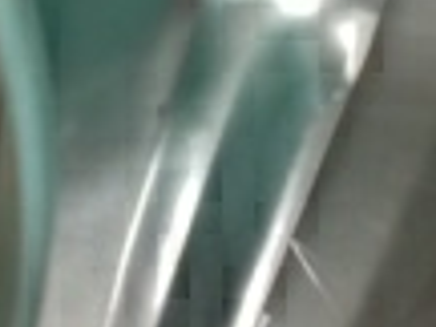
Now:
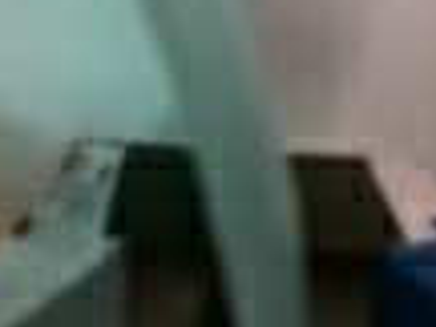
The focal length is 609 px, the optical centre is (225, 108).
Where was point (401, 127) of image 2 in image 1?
out of view
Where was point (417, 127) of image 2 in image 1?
out of view
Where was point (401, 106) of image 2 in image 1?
out of view
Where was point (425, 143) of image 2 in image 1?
out of view
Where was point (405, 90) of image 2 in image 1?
out of view
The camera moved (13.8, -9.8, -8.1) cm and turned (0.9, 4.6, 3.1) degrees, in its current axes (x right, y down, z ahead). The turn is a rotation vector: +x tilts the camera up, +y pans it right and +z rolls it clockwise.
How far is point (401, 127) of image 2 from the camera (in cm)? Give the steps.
Match in image 1: out of view, so can't triangulate
Estimated depth ≈ 21.3 cm
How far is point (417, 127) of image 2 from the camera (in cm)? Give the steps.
Match in image 1: out of view, so can't triangulate
Estimated depth ≈ 21.3 cm
